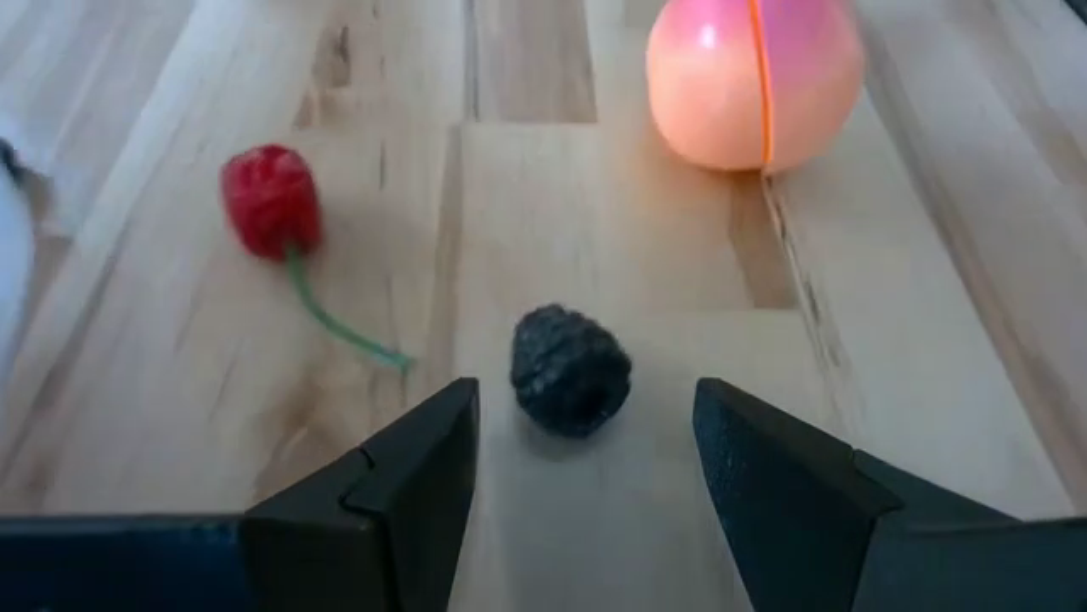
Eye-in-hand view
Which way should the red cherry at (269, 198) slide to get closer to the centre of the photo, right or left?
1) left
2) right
2)
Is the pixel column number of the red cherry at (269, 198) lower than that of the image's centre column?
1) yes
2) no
1)
